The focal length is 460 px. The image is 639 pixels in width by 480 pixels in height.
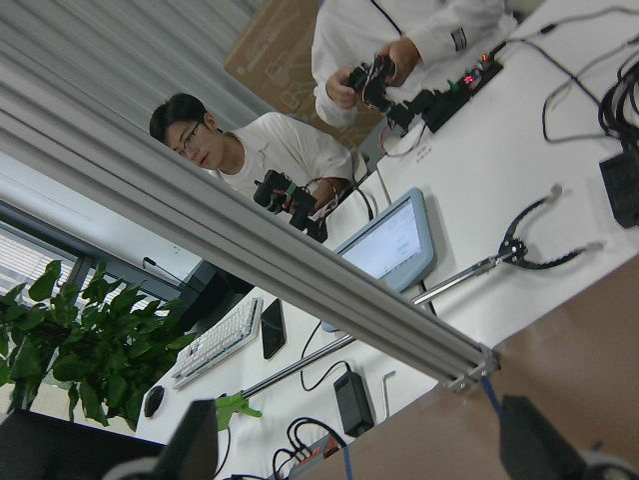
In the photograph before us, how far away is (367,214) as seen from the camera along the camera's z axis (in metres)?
1.082

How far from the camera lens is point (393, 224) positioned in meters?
0.938

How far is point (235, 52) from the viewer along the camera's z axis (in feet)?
8.622

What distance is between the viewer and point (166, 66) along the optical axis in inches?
121.62

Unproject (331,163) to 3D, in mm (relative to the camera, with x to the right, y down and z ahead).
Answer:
(32, -238, 1446)

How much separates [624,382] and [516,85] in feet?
2.122

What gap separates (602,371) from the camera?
1.514 ft

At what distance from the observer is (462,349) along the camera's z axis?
1.710 ft

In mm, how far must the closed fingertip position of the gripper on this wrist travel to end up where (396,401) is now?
628

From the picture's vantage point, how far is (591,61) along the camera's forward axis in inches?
30.89

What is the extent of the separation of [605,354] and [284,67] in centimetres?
254.9

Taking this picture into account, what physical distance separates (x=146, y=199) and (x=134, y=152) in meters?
0.039

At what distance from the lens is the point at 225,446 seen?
1.076 meters

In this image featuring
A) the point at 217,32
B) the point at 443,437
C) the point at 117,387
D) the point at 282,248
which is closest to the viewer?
the point at 282,248

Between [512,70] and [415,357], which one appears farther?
[512,70]

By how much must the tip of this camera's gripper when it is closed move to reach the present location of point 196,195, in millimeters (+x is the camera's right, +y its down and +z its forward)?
(-111, -93, 206)

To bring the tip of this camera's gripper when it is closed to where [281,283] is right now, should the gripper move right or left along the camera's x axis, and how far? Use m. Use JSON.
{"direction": "left", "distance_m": 0.049}

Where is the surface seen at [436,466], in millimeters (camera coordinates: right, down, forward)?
(136, 268, 549)

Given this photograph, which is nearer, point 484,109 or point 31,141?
point 31,141

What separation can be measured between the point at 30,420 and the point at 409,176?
34.64 inches

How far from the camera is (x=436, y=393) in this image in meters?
0.598

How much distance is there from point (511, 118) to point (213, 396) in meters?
0.994

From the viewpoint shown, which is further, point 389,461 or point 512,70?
point 512,70

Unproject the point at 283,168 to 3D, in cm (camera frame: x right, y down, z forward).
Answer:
(-12.3, -22.9, 148.5)

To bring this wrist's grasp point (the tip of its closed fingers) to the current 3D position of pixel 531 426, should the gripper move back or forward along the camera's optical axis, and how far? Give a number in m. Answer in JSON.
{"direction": "back", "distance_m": 0.037}

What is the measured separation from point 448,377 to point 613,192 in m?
0.323

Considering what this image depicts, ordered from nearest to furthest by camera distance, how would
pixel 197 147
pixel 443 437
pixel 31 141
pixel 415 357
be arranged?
pixel 31 141
pixel 415 357
pixel 443 437
pixel 197 147
